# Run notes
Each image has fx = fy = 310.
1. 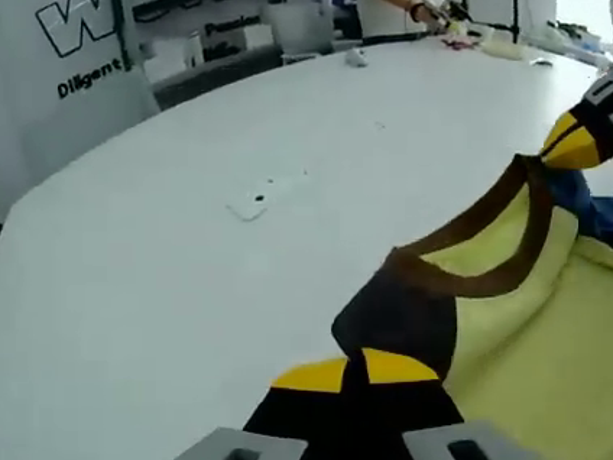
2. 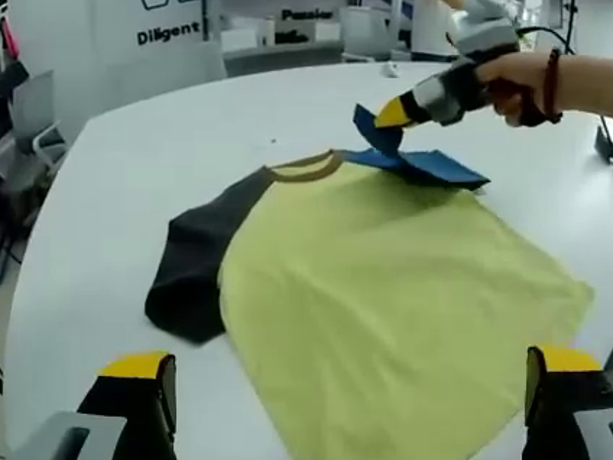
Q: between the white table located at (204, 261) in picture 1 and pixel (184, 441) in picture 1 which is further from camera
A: The white table located at (204, 261) in picture 1
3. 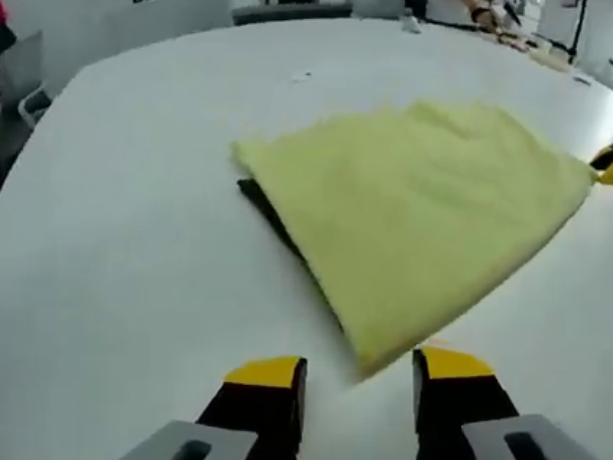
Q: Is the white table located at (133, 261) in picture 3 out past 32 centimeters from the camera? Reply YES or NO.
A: NO
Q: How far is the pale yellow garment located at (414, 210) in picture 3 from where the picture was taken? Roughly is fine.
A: 21 centimeters
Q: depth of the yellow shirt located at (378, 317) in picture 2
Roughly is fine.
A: 26 centimeters
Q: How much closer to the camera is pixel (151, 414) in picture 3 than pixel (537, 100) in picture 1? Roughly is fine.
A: 37 centimeters
